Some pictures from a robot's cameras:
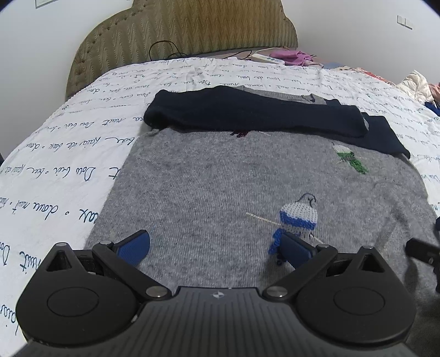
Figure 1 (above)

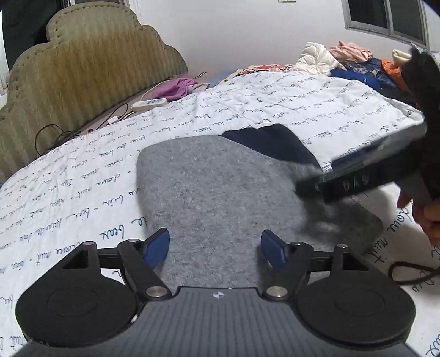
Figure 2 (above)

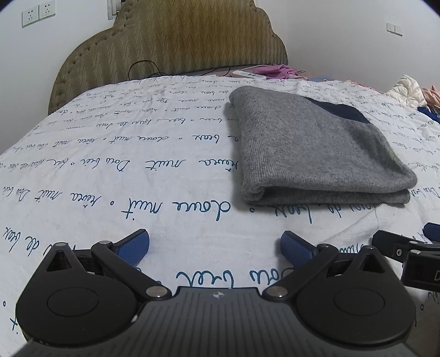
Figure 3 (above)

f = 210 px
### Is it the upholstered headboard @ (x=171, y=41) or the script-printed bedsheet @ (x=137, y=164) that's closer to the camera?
Should be the script-printed bedsheet.

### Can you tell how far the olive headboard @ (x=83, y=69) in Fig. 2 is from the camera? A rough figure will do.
The olive headboard @ (x=83, y=69) in Fig. 2 sits about 830 millimeters away.

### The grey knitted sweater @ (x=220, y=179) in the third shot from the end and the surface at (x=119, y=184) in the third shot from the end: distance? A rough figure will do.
About 104 millimeters, straight-line.

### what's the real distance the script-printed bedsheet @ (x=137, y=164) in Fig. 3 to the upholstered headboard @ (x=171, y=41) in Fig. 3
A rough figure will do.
About 1042 millimeters, straight-line.

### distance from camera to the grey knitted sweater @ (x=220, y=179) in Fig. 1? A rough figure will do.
About 203 millimeters.

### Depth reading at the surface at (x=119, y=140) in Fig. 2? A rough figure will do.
Estimated at 465 millimeters.

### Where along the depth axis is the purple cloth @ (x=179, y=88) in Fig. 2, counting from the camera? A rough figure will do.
I'd say 909 millimeters.

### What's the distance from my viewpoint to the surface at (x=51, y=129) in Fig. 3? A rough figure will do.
About 346 millimeters from the camera.

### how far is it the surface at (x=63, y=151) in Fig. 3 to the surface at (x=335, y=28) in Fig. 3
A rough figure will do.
The distance is about 2281 millimeters.

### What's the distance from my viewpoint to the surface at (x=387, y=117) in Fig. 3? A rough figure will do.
410 millimeters.

